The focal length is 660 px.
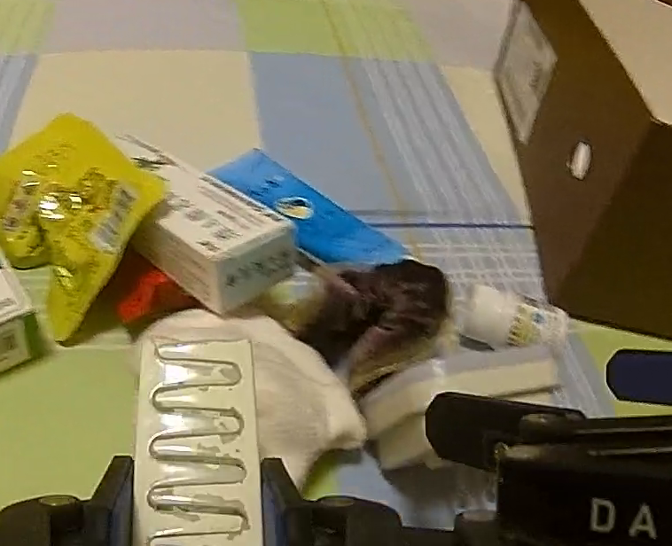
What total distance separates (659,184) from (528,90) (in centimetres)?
16.1

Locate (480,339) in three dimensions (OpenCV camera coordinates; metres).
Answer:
(0.068, 0.030, 0.302)

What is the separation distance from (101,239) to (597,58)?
0.26 m

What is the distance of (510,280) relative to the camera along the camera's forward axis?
0.35 metres

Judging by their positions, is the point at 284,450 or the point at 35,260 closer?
the point at 284,450

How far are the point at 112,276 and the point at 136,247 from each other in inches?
0.69

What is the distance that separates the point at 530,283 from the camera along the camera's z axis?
1.146 ft

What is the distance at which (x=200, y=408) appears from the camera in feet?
0.47

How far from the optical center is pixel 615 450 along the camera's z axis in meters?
0.12

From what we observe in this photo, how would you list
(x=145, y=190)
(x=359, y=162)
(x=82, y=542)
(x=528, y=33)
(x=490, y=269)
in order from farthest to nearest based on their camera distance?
(x=528, y=33), (x=359, y=162), (x=490, y=269), (x=145, y=190), (x=82, y=542)

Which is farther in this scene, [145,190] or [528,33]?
[528,33]

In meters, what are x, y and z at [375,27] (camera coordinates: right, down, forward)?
(0.038, -0.201, 0.521)

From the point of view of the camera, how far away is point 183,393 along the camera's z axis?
0.14 meters

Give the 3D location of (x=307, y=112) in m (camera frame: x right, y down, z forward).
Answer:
(-0.016, -0.102, 0.413)

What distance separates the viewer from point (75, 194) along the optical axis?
27.1 centimetres

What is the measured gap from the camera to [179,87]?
405mm

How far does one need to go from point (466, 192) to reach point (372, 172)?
5.8 centimetres

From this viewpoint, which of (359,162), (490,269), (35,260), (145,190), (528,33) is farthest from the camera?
(528,33)

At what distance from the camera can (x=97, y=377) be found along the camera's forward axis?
0.25 m

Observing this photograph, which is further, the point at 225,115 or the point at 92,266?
the point at 225,115

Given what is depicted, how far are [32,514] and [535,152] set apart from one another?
36.5 centimetres

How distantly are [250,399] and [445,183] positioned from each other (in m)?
0.27

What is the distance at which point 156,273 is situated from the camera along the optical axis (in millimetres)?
266
